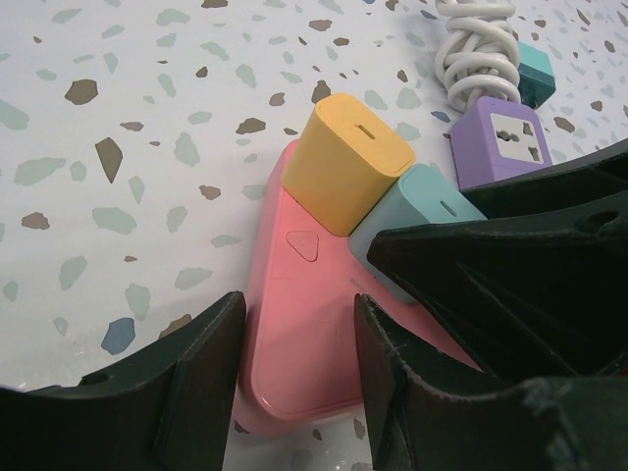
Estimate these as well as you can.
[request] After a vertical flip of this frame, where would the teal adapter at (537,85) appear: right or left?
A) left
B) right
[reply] B
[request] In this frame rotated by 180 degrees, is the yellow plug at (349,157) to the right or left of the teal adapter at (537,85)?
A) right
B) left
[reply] A
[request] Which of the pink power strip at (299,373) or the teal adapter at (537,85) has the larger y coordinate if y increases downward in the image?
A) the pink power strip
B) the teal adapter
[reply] A
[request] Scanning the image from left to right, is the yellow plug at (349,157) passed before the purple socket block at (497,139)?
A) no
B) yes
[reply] B
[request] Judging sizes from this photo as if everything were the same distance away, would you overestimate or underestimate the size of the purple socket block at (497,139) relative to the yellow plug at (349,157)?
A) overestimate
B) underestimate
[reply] B
